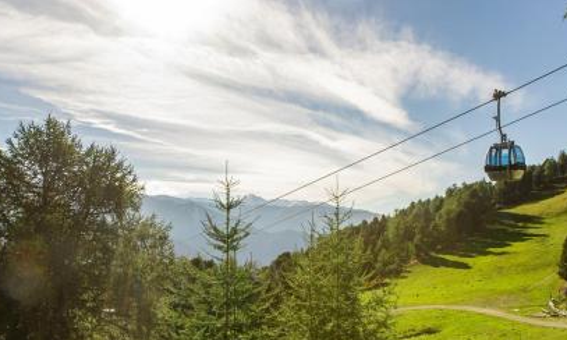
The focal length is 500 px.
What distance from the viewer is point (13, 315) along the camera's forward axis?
20.3m

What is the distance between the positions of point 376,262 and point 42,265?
45.4ft

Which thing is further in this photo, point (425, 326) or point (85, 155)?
point (425, 326)

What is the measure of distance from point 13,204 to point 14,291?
11.8 feet

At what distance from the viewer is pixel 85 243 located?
21454 mm

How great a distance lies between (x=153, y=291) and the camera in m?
24.5

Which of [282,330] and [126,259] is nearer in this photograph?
[282,330]

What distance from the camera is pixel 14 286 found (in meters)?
20.3

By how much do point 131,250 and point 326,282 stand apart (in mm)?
13275

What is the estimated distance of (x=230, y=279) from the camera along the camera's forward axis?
512 inches

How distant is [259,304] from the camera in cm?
1335

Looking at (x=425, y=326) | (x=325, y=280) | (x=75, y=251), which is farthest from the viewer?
(x=425, y=326)

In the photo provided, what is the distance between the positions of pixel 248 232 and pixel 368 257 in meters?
3.28

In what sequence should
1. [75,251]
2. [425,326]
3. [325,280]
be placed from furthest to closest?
[425,326], [75,251], [325,280]

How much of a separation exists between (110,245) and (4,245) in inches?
154

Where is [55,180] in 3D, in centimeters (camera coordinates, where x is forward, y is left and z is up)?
(2210, 959, -53)

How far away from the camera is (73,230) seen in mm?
21634

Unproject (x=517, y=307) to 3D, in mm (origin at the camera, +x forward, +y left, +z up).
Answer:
(63519, -31051, -18205)

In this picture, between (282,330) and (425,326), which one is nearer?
(282,330)

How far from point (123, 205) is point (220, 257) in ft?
36.2

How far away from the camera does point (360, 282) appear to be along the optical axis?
1271 centimetres

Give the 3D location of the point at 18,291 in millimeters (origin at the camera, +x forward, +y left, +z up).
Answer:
(20254, 10351, -4856)

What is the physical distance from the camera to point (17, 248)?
2027 centimetres
